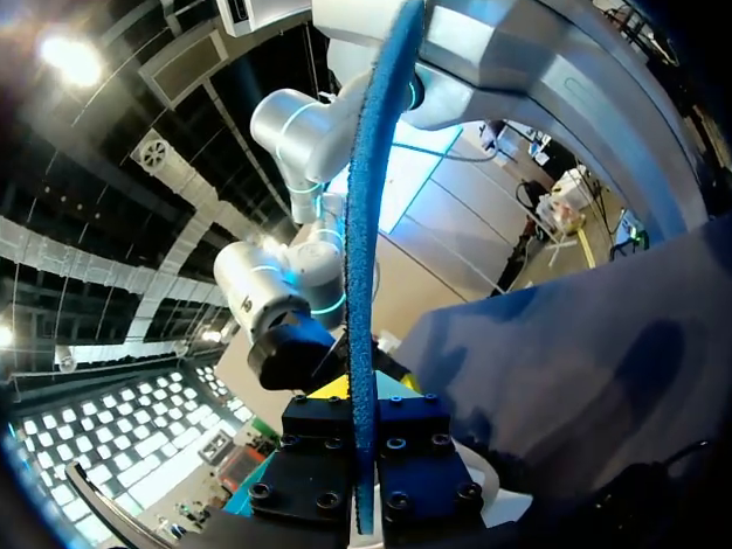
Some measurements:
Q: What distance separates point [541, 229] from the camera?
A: 186.0 cm
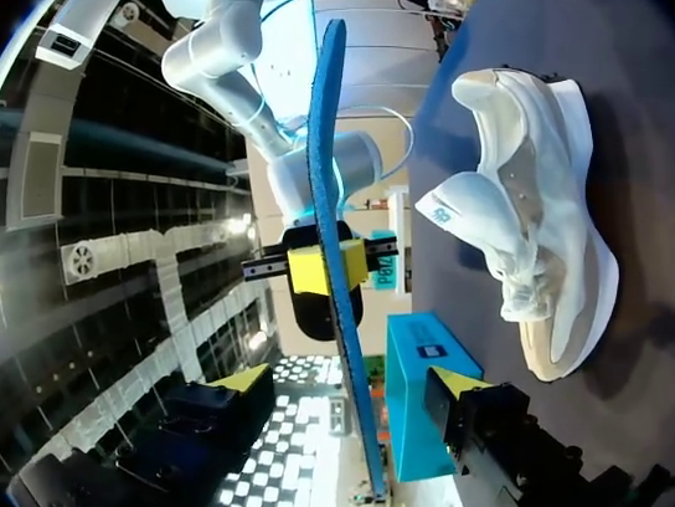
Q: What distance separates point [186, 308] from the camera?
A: 567.3 cm
